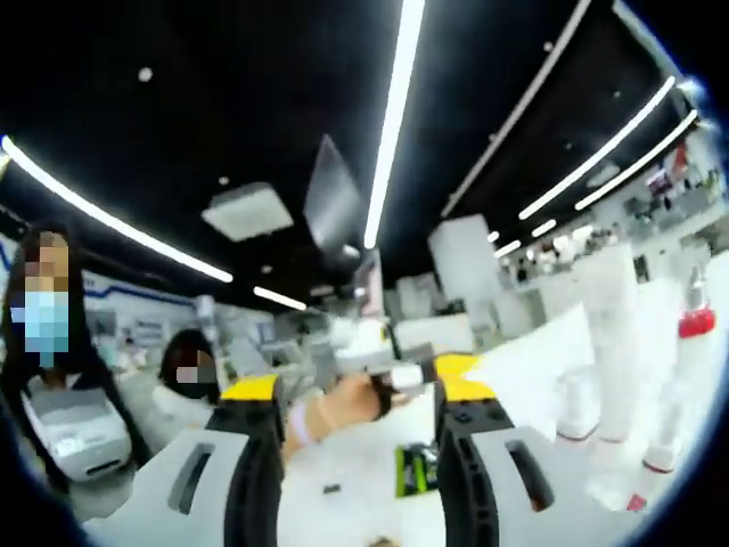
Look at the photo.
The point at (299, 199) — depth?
The point at (299, 199) is at a depth of 3.12 m.

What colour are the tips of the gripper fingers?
The gripper fingertips are yellow.

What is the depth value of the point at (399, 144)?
Relative to the camera, the point at (399, 144) sits at a depth of 2.56 m.

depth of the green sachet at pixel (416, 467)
The picture puts the green sachet at pixel (416, 467) at a depth of 0.21 m.

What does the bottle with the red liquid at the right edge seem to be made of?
It looks like clear plastic or glass.

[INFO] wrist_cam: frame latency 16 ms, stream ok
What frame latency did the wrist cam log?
16 ms

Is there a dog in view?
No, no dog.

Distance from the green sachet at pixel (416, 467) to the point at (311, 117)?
The distance of the point at (311, 117) from the green sachet at pixel (416, 467) is about 2.48 m.

